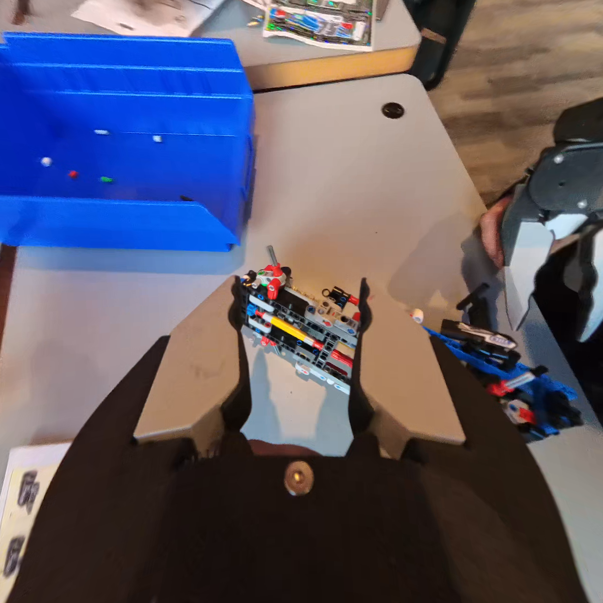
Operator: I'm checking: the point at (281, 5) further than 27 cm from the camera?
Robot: yes
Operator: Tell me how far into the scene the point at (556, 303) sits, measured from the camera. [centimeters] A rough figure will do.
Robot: 30 cm
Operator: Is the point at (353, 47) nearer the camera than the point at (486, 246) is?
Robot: no
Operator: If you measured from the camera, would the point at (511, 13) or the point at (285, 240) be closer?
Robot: the point at (285, 240)
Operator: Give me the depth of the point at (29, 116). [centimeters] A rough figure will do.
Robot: 32 cm
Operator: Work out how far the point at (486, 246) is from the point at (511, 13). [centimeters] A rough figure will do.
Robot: 262 cm
